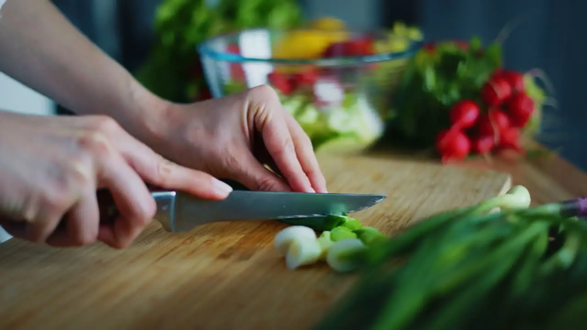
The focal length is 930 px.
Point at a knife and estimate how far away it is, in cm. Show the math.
Position in the image: (244, 206)
Opposite edges: (101, 211), (385, 196)
Span in pixels = sqrt((385 - 101)**2 + (211 - 196)**2) = 284 px
Physical span ~ 22.6 cm
Distance = focal length * physical span / span in pixels = 930 * 22.6 / 284 = 74.0 cm
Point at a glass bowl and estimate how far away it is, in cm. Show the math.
Position in the image: (316, 77)
Opposite edges: (200, 54), (392, 91)
Span in pixels = sqrt((392 - 200)**2 + (91 - 54)**2) = 196 px
Physical span ~ 20.7 cm
Distance = focal length * physical span / span in pixels = 930 * 20.7 / 196 = 98.2 cm
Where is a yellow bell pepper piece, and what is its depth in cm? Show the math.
Position in the image: (307, 43)
Opposite edges: (273, 51), (347, 34)
Span in pixels = sqrt((347 - 273)**2 + (51 - 34)**2) = 76 px
Physical span ~ 8.9 cm
Distance = focal length * physical span / span in pixels = 930 * 8.9 / 76 = 108.9 cm
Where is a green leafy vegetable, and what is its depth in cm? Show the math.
Position in the image: (439, 87)
Opposite edges: (394, 132), (496, 44)
Span in pixels = sqrt((496 - 394)**2 + (132 - 44)**2) = 135 px
Physical span ~ 14.5 cm
Distance = focal length * physical span / span in pixels = 930 * 14.5 / 135 = 99.9 cm
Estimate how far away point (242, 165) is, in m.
0.78
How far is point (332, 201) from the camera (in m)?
0.75
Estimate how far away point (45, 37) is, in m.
0.79
